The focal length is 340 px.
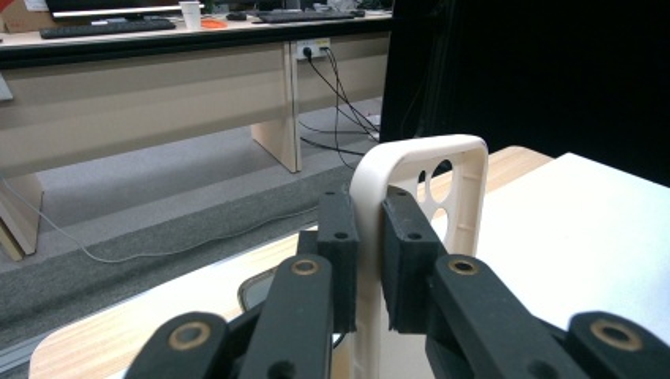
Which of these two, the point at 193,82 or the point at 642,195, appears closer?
the point at 642,195

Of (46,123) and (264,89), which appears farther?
(264,89)

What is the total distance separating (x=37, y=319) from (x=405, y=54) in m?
1.626

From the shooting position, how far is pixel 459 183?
17.6 centimetres

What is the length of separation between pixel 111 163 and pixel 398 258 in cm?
232.8

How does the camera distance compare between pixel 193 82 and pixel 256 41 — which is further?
pixel 193 82

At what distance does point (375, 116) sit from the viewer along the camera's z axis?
82.72 inches

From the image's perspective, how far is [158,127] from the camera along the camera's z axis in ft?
4.554

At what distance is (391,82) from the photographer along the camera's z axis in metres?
1.487

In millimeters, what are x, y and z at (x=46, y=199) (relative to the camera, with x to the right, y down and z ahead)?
(-1426, 50, 1682)

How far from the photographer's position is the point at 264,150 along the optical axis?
209.0cm

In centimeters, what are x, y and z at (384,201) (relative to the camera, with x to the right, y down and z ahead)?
(1.4, 0.3, 9.9)

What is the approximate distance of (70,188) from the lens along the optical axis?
1763 millimetres

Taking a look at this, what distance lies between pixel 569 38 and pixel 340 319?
126.0 centimetres

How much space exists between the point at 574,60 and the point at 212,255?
1404 mm

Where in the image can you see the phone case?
(411, 168)

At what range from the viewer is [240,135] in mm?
2277

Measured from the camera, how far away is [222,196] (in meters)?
1.684
